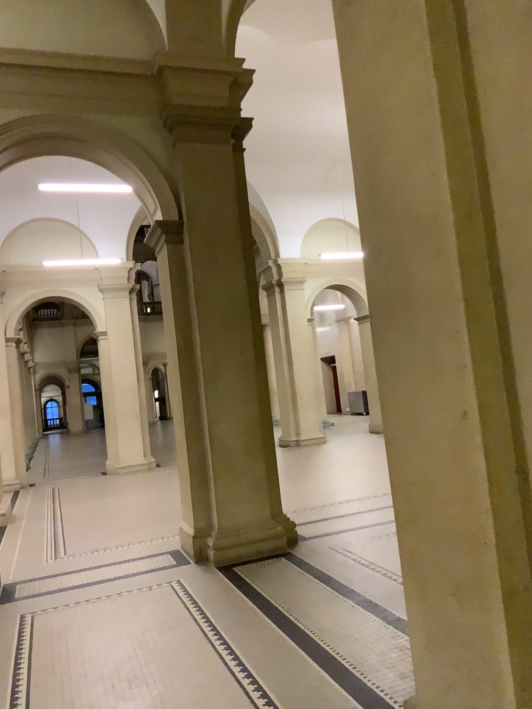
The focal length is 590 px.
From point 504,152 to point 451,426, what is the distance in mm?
815

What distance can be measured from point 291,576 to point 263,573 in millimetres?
266

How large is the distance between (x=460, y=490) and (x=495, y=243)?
747 mm

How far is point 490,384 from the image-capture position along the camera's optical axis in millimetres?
1733

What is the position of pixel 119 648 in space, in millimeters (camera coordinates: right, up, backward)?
(-903, -1869, -3648)

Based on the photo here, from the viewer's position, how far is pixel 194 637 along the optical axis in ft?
12.1

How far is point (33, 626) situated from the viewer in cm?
420

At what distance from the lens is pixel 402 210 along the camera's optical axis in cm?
197

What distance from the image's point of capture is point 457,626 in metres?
1.85

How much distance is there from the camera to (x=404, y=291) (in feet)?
6.54

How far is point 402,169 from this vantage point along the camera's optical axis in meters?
1.95

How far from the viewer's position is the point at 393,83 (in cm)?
196

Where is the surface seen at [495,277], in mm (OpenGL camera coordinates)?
(678, 205, -1726)

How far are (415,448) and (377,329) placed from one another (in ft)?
1.45

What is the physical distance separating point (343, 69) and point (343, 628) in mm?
3075

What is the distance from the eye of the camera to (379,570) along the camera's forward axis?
4.53 meters

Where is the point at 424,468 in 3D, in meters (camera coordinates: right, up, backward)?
(0.53, -0.40, -1.96)

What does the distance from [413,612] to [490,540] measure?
57 cm
